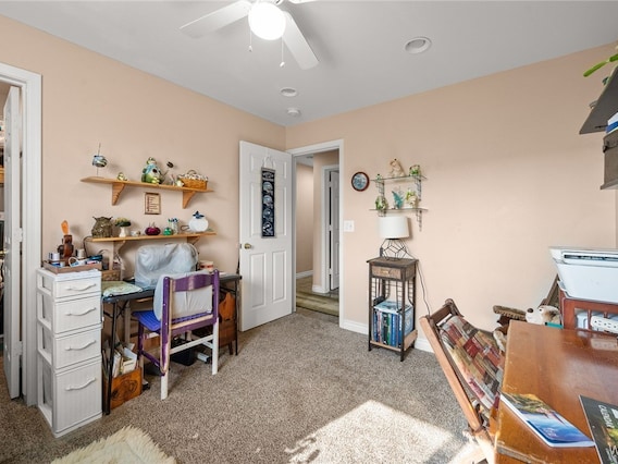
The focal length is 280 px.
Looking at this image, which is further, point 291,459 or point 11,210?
point 11,210

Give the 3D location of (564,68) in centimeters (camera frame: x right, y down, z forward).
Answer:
(196, -126, 204)

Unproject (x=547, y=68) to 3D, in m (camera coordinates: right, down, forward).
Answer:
(1.88, -1.29, 2.10)

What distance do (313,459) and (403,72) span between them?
2.84 m

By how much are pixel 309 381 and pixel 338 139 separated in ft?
8.31

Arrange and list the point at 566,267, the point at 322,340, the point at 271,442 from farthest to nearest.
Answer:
the point at 322,340 > the point at 271,442 > the point at 566,267

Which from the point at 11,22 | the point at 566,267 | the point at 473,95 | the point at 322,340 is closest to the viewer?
the point at 566,267

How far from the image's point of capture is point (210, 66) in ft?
7.83

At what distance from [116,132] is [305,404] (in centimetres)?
253

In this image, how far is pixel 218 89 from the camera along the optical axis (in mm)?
2790

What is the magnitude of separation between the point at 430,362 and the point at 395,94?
2.58 meters

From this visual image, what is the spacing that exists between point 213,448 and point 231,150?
8.70 feet

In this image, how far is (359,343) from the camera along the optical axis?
2829 mm

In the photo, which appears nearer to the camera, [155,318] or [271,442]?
[271,442]

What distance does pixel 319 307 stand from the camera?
4.02 meters

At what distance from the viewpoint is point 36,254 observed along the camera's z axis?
1.98m

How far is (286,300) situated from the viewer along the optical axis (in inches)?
145

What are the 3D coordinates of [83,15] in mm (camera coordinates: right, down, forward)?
(-1420, -1367, 1839)

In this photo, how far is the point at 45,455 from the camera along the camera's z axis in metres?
1.54

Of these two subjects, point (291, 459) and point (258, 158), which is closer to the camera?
point (291, 459)

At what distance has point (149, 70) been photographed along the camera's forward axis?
2.47 m

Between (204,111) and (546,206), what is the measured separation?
3228 millimetres

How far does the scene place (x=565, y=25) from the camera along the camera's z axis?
1.73 metres
